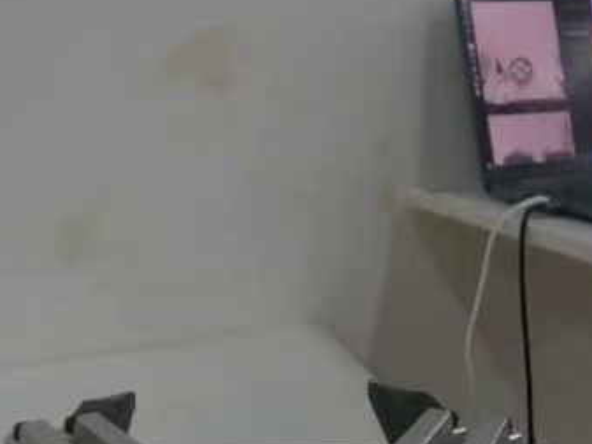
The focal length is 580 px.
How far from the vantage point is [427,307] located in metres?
0.778

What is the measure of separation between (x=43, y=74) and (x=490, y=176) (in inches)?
19.03

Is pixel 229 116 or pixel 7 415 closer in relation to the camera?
pixel 7 415

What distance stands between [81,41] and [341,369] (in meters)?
0.433

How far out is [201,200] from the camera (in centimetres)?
65.7

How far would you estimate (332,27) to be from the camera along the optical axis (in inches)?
26.74

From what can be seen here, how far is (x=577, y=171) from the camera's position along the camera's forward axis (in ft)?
2.268

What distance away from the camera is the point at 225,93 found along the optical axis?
25.53 inches

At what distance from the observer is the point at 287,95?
2.208 feet

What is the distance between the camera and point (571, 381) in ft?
2.725

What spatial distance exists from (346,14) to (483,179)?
24.0 centimetres

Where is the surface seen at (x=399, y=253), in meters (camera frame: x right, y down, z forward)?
(0.128, 0.041, 0.753)

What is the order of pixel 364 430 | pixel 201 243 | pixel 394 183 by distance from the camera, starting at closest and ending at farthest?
1. pixel 364 430
2. pixel 201 243
3. pixel 394 183

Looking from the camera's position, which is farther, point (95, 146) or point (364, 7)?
point (364, 7)

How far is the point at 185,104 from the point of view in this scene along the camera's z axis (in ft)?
2.084

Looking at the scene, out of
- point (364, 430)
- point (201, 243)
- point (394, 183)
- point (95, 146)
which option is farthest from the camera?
point (394, 183)

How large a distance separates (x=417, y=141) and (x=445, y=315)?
9.13 inches

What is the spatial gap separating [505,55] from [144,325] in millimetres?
509

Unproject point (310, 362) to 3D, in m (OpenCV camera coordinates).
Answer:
(0.014, 0.151, 0.619)

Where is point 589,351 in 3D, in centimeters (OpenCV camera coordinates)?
(39.8, 17.9, 82.9)

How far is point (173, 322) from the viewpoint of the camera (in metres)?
0.666

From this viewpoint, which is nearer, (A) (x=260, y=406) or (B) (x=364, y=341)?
(A) (x=260, y=406)

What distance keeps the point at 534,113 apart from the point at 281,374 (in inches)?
15.92
